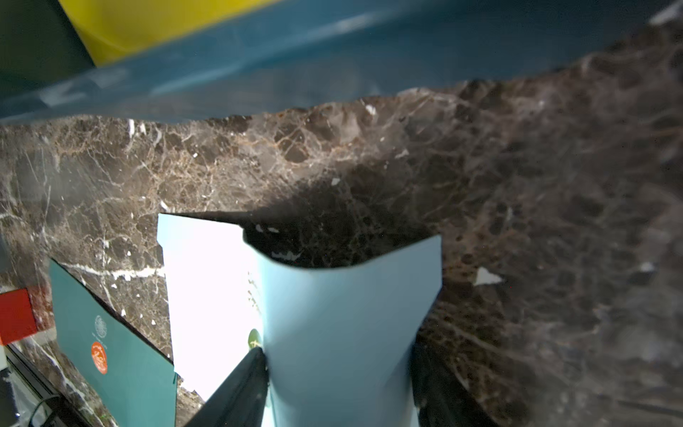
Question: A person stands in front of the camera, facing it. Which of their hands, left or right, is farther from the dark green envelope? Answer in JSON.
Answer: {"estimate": "left"}

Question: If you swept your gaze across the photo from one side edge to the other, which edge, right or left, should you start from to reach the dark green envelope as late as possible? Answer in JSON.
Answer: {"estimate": "right"}

